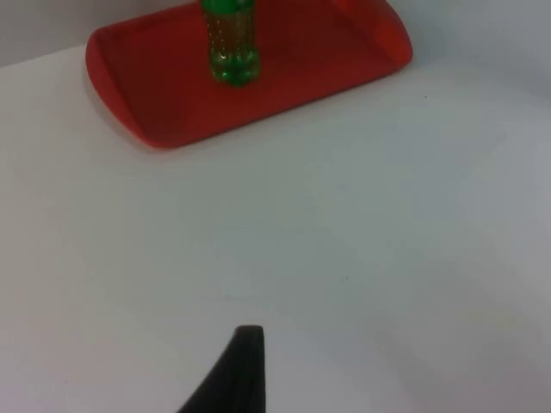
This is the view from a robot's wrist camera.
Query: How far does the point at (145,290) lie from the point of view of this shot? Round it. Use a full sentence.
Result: Seen from the camera, the point at (145,290) lies at a depth of 18 inches.
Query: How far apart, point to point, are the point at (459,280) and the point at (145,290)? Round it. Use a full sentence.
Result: The real-world distance between the point at (459,280) and the point at (145,290) is approximately 11 inches.
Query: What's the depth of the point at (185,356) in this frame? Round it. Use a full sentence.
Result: The point at (185,356) appears at a camera distance of 17 inches.
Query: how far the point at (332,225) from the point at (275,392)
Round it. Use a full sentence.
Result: The 3D distance between the point at (332,225) and the point at (275,392) comes to 7 inches.
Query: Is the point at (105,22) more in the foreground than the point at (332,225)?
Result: No
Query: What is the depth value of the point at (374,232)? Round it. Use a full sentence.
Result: The range from the camera to the point at (374,232) is 19 inches.
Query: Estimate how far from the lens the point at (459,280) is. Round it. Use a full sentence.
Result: The point at (459,280) is at a depth of 18 inches.
